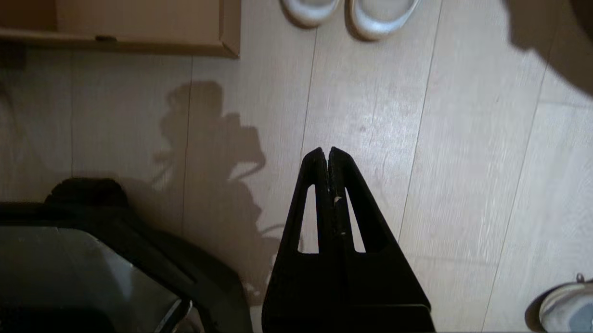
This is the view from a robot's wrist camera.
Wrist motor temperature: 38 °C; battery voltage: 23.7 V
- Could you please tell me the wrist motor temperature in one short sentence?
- The wrist motor temperature is 38 °C.
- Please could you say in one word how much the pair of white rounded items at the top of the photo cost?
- Unknown
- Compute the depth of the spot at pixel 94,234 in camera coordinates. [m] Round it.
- 0.32 m
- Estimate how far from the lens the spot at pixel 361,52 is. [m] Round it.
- 0.53 m
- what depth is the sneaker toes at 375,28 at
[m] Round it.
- 0.47 m
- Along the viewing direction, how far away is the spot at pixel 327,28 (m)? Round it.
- 0.52 m
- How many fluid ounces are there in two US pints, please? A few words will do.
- 32 US fluid ounces
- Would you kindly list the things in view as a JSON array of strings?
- ["black gripper", "brown box", "pale wood-look floor", "white rounded shoe-like tips", "black-edged object with a grey panel", "partly visible pale object at lower right", "shadows"]
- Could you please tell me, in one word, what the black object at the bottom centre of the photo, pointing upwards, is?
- Gripper
